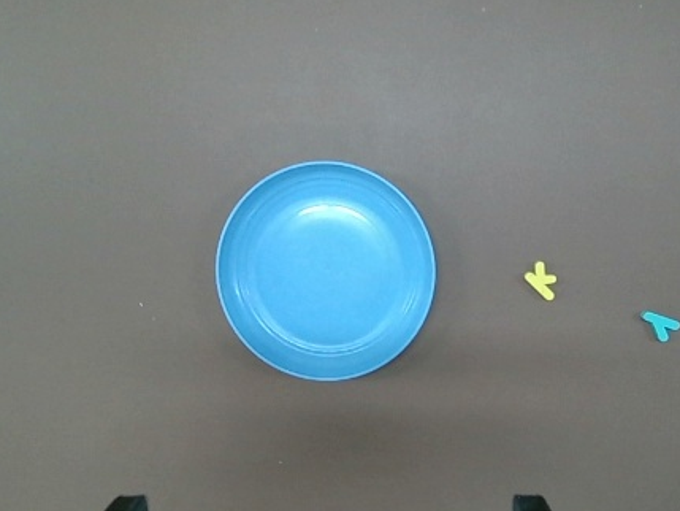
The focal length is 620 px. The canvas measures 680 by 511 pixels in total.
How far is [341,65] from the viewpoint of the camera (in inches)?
22.09

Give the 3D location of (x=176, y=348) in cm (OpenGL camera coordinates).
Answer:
(-15.6, -8.9, -59.5)

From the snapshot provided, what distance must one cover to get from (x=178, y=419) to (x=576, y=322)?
0.391 m

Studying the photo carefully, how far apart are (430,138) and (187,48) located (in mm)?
236

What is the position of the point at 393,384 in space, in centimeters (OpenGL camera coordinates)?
(5.2, -12.3, -57.7)

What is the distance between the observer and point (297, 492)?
0.594 m

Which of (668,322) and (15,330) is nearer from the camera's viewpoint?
(668,322)

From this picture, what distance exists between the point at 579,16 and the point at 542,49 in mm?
42

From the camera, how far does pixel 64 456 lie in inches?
24.22

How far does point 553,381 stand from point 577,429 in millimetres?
52

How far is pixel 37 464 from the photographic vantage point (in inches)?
24.35

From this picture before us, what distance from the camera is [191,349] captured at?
0.594 m

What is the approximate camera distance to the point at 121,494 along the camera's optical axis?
611 millimetres

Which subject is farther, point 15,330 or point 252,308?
point 15,330

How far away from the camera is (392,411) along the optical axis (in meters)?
0.579

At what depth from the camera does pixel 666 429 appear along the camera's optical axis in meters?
0.554

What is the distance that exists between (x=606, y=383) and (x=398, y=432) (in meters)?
0.200

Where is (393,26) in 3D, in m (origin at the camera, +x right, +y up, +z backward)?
(0.049, 0.205, -0.554)

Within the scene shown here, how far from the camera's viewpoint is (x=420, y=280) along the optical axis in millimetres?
554

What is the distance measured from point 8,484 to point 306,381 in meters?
0.323

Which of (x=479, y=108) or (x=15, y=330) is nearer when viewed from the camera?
(x=479, y=108)
